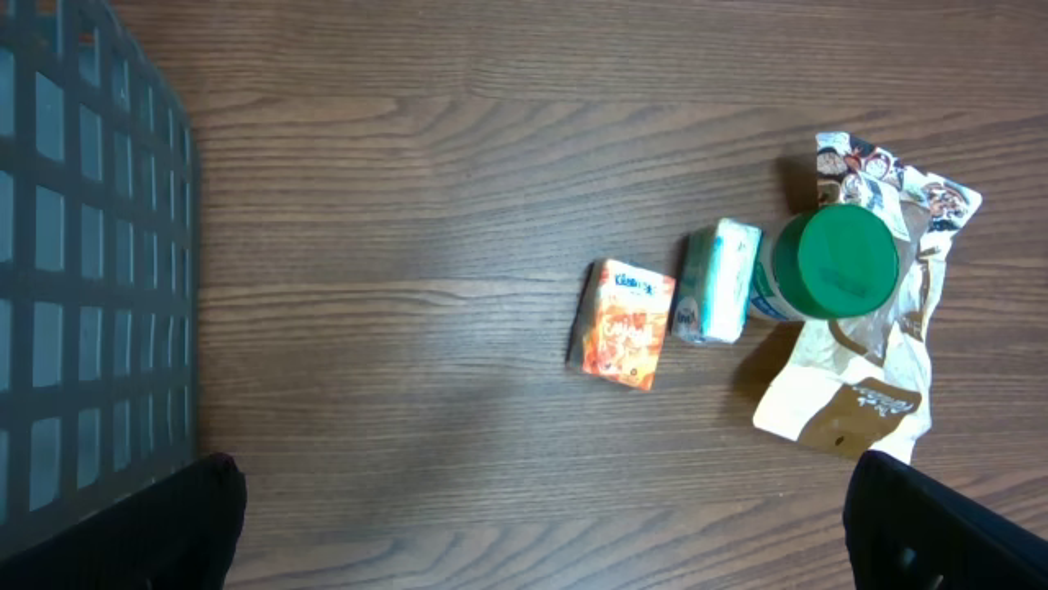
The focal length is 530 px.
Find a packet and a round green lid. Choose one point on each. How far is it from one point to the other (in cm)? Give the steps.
Packet: at (624, 310), depth ≈ 33.6 cm
Round green lid: at (835, 253), depth ≈ 30.0 cm
Gap in the image plane ≈ 11.8 cm
Depth gap = 33.6 - 30.0 = 3.6 cm
Distance = sqrt(gap in the image plane^2 + depth gap^2) = sqrt(11.8^2 + 3.6^2) = 12.3 cm
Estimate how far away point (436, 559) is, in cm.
33.6
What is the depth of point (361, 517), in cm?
33.1
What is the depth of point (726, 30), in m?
0.39
